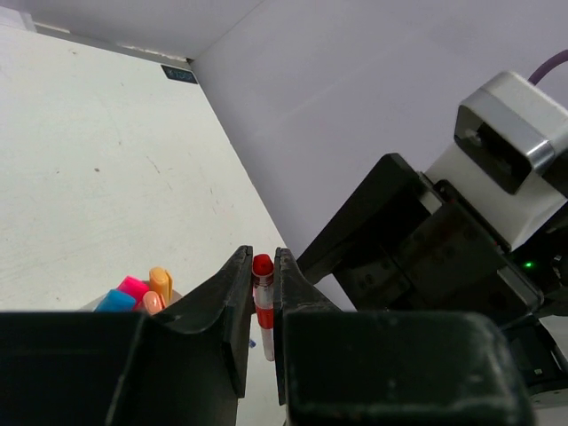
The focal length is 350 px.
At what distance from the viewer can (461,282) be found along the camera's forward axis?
6.76 inches

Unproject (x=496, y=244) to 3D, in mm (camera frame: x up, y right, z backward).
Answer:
(-13, 105, -165)

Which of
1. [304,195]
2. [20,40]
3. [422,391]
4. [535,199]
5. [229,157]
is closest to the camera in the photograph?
[422,391]

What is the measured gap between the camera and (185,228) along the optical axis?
0.57m

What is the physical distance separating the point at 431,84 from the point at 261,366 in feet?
2.05

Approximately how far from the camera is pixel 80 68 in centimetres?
53.0

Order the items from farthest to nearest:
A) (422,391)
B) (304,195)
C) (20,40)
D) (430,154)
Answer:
(304,195) → (430,154) → (20,40) → (422,391)

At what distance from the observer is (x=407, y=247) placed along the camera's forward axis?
0.20m

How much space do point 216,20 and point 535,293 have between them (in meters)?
0.81

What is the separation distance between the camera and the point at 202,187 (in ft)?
2.17

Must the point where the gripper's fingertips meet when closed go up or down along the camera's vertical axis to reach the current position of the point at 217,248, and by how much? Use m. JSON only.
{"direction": "down", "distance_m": 0.041}

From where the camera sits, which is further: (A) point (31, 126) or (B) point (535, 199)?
(A) point (31, 126)

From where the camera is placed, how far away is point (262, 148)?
863 millimetres

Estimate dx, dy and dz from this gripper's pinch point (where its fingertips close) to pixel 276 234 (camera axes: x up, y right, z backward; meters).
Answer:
(-0.027, 0.003, -0.671)

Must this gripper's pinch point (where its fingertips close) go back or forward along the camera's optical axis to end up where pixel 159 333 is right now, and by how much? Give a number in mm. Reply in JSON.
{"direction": "back", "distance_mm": 110}

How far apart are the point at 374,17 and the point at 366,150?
268 millimetres

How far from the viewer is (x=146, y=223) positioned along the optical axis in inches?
20.14

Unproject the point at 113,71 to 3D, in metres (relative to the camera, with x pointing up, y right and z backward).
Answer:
(0.247, -0.280, -0.590)

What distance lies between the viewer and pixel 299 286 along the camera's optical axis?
0.10 meters

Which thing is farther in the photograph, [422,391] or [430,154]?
[430,154]

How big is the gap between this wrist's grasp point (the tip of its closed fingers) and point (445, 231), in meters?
0.10

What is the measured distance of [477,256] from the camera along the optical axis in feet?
0.55

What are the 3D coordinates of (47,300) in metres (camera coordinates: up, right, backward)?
(-0.087, -0.238, -0.358)

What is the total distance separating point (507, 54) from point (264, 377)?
720mm

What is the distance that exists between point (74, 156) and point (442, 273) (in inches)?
18.19

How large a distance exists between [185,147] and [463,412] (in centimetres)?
68.4

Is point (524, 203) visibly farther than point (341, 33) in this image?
No
